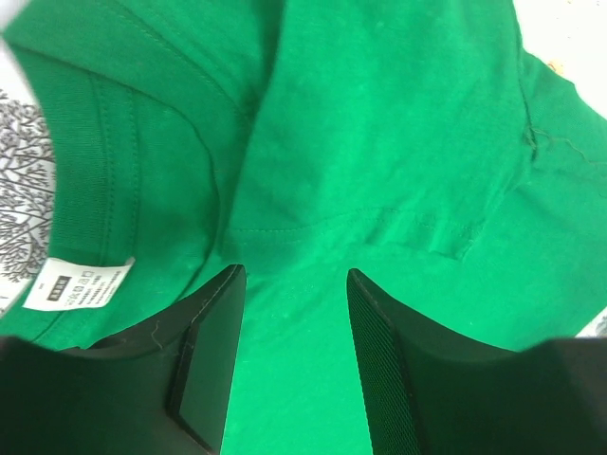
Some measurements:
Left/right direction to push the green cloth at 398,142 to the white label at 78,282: left.
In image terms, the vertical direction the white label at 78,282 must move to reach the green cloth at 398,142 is up.
